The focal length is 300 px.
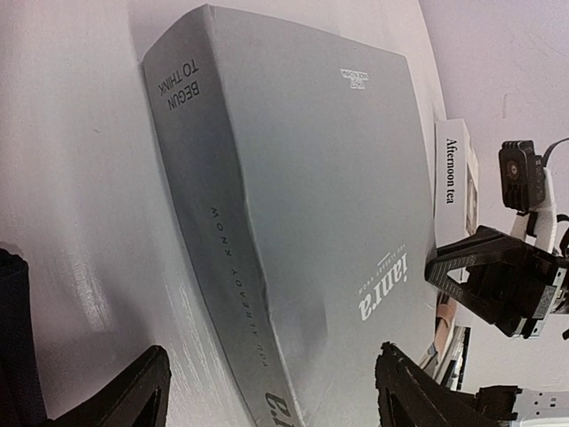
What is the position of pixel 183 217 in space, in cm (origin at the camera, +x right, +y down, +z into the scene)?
(-3.3, 0.3, 10.4)

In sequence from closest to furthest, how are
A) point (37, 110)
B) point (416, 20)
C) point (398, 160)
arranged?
point (37, 110) < point (398, 160) < point (416, 20)

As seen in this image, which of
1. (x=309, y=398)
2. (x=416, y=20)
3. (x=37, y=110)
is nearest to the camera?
(x=37, y=110)

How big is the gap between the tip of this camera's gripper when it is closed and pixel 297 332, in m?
0.012

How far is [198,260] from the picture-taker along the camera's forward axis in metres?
0.106

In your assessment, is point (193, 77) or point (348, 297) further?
point (348, 297)

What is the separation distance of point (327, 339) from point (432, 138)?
34.8 centimetres

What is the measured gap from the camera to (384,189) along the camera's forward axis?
0.466 ft

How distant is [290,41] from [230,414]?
0.161m

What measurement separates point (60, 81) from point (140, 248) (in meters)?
0.064

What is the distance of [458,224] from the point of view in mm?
329

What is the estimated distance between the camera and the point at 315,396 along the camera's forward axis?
10.3 cm

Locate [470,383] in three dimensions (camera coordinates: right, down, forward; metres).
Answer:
(0.465, 0.422, 0.539)

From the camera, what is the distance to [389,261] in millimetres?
146

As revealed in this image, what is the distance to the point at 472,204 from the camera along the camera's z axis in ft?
1.265

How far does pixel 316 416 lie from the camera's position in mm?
104

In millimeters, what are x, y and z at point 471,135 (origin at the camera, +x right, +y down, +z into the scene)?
(348, -129, 455)

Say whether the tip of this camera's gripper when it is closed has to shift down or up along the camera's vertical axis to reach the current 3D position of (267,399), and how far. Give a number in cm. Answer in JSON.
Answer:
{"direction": "down", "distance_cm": 2.8}

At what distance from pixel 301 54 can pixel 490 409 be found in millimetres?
553

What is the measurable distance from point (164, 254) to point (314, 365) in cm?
6.9

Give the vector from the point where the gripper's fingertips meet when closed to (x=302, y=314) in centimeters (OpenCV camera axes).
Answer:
(0.8, -1.6, 0.4)

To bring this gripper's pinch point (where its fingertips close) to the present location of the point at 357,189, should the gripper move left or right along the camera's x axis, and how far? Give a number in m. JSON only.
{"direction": "right", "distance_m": 0.033}

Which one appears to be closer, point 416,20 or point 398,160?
point 398,160

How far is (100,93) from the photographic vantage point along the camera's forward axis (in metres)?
0.086

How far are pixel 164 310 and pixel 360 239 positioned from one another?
3.28 inches

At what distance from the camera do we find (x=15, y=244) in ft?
0.216

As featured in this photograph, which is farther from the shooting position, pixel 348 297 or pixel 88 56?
pixel 348 297
